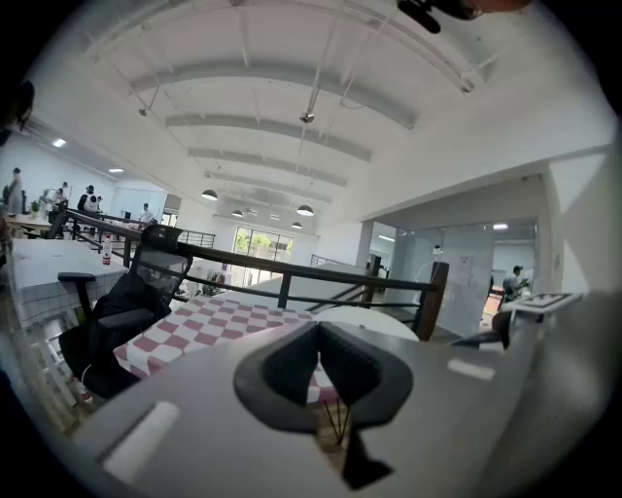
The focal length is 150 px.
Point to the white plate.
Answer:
(374, 320)

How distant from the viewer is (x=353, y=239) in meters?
4.032

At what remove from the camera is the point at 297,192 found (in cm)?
515.0

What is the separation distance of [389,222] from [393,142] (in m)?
2.109

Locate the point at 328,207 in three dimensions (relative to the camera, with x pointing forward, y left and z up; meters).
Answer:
(5.720, -0.604, 1.664)

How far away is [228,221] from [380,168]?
561.3 cm

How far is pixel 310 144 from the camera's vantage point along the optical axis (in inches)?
119.85

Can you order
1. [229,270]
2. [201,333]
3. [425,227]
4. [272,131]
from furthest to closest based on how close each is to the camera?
[229,270], [425,227], [272,131], [201,333]

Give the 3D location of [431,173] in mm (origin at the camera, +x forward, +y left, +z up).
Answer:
(1486, -1525, 986)

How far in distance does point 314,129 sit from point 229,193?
4.179 meters

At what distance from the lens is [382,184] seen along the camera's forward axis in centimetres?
262.6

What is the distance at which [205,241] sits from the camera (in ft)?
16.755

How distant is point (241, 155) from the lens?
12.132ft

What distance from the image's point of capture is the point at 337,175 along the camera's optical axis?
4.181m

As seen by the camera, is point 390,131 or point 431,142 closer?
point 431,142

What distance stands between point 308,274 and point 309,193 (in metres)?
4.831

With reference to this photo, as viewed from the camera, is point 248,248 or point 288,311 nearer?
point 288,311

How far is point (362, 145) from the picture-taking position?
2.849 m
